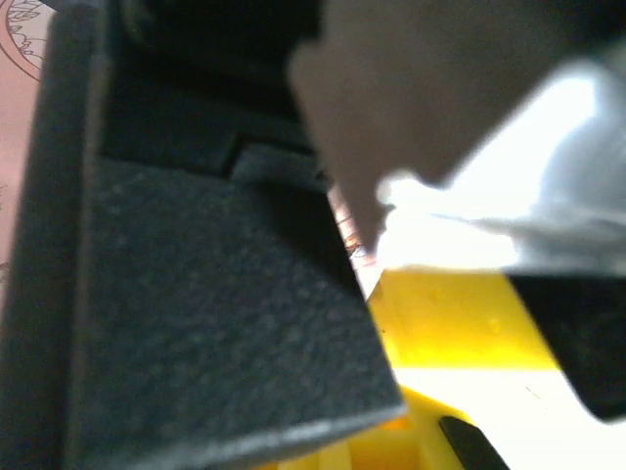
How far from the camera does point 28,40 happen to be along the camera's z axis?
0.139 m

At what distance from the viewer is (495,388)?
0.583ft

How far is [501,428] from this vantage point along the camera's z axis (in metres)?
0.167

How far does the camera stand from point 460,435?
0.191ft

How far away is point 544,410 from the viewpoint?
6.89 inches

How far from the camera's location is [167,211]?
3.0cm

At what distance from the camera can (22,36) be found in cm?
14.0

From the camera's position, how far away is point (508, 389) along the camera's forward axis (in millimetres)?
178
